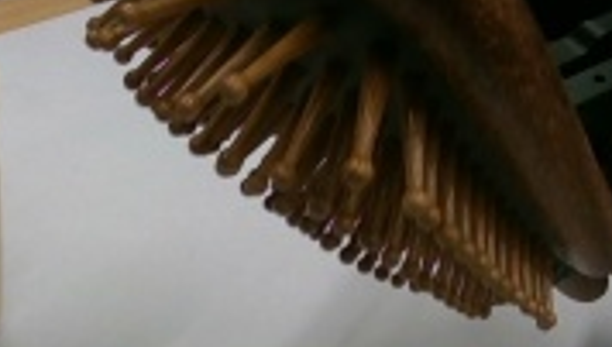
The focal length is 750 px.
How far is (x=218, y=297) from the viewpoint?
0.33 meters

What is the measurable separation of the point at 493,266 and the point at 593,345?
24.9 centimetres

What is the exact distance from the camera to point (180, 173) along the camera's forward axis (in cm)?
41.8

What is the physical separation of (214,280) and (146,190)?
3.18 inches

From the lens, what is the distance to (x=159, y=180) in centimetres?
40.6

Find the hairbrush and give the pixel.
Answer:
[338, 149]

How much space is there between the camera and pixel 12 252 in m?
0.33

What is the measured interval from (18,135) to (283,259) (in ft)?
0.57

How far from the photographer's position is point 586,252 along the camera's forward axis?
5.72 inches

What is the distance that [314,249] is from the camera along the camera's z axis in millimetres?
378

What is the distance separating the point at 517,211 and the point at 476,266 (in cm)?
1.3

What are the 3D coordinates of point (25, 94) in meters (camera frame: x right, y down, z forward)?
(-0.177, -0.050, 0.465)

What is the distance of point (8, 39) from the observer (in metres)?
0.54

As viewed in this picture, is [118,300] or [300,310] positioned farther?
[300,310]

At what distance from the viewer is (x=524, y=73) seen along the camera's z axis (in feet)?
0.39

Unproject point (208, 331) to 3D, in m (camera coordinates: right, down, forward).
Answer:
(-0.042, 0.067, 0.307)

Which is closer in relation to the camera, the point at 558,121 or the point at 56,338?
the point at 558,121
